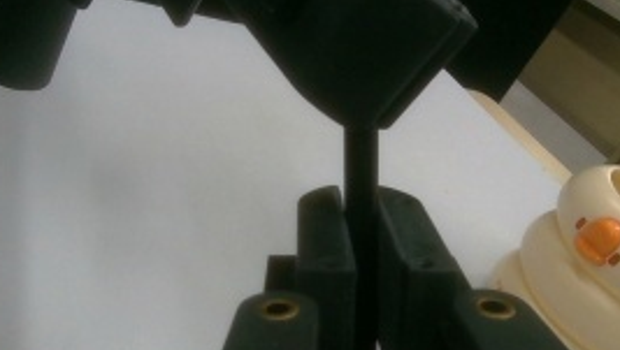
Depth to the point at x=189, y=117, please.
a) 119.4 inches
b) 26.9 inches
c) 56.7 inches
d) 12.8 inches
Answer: d
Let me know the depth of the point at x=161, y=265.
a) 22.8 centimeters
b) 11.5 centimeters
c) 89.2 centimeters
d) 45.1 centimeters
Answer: a
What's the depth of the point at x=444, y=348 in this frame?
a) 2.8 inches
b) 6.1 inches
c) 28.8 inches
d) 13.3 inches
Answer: a
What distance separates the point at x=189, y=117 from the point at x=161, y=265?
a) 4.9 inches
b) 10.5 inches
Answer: a
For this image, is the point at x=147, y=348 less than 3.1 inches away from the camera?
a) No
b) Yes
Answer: a
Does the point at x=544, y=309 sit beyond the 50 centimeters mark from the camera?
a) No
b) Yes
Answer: a
